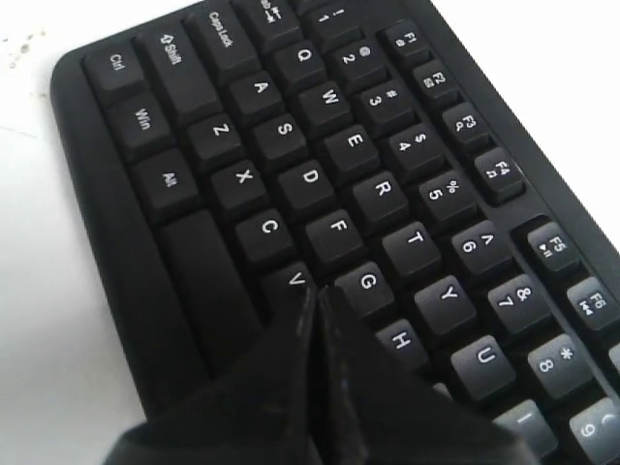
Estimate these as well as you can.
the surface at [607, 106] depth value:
19.5 centimetres
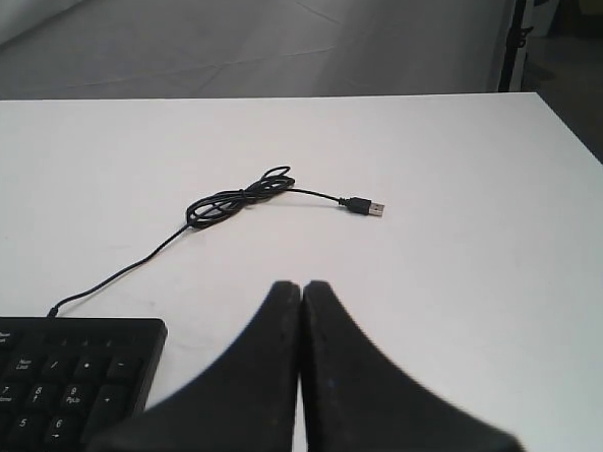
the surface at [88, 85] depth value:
98.6 centimetres
